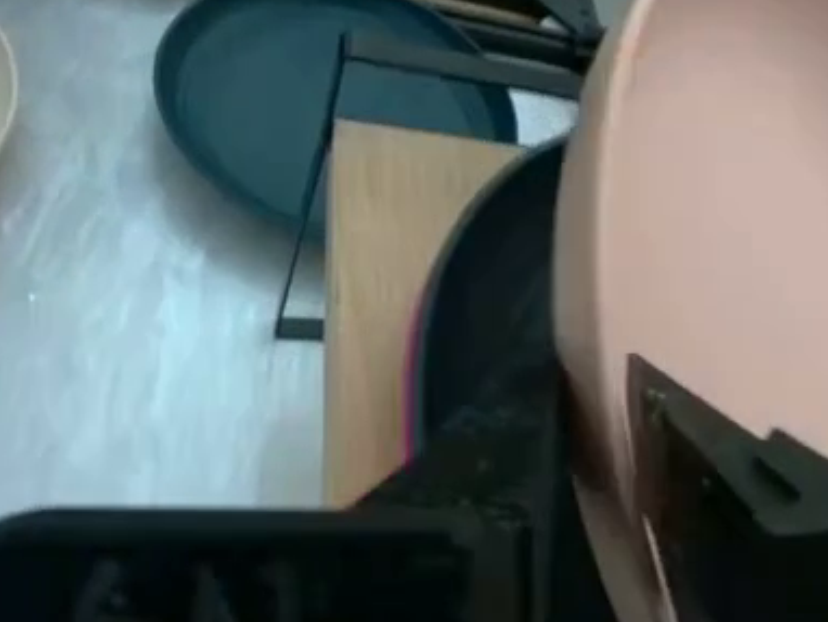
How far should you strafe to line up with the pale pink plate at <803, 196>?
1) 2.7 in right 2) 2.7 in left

1

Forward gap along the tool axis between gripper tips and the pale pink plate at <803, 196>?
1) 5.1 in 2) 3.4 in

2

